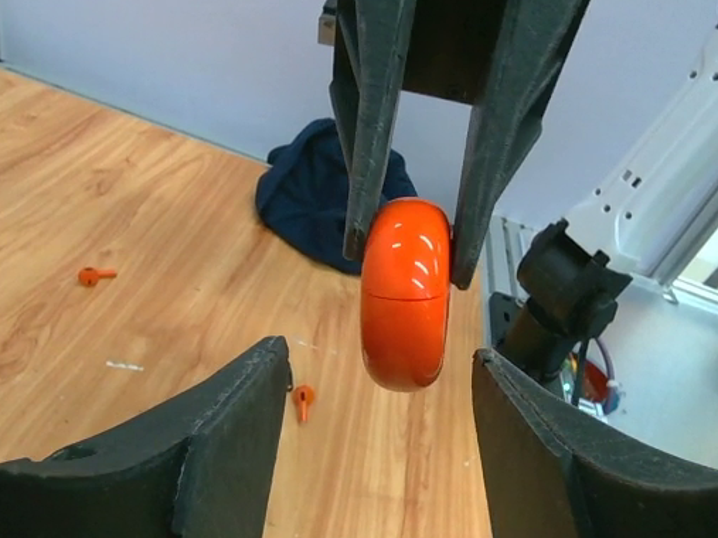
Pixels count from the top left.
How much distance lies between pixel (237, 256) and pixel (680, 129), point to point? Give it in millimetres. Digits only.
406
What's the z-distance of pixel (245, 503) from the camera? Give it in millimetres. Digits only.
109
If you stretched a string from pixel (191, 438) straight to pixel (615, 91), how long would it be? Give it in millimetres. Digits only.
755
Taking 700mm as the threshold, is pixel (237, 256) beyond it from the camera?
No.
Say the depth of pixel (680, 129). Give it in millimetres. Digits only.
415
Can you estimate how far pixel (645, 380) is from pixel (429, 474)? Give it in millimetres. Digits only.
327
